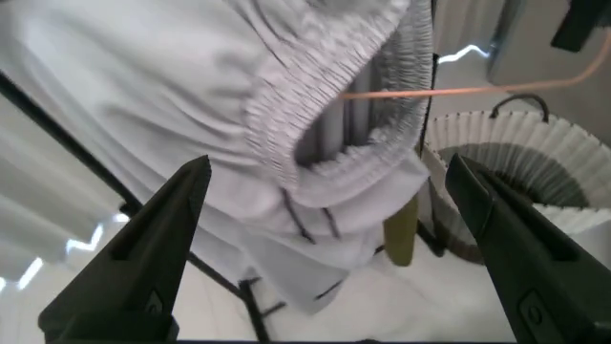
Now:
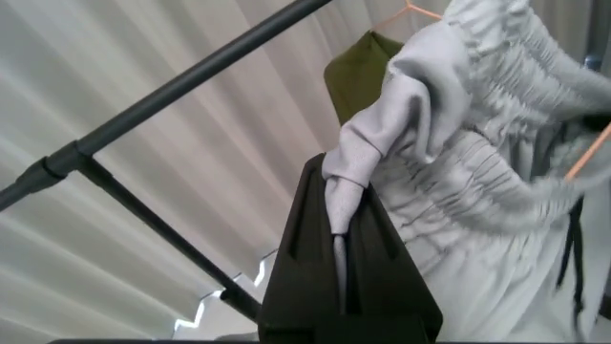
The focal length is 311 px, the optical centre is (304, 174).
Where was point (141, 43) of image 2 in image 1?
out of view
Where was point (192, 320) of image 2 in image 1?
[88, 241]
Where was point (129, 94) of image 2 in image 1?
out of view
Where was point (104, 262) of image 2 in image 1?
out of view
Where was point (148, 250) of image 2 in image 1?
[35, 163]
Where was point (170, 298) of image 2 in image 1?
[62, 217]
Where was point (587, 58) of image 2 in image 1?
[491, 43]
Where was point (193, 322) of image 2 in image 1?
[89, 243]
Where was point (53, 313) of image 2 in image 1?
out of view
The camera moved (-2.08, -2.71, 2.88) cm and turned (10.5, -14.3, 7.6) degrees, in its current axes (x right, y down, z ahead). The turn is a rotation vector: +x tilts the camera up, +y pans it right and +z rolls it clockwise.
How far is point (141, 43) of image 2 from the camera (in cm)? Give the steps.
Same point in image 1: out of view, so can't triangulate
Estimated depth ≈ 96.8 cm
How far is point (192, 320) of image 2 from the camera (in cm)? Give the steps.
Same point in image 1: (88, 241)
Lens distortion: small
Corrected for the turn = (88, 241) rotated by (-10.5, 14.3, -7.6) degrees = (192, 313)
Shift in y = 313 - 320 = -7 px, too small to triangulate
Estimated depth ≈ 162.3 cm
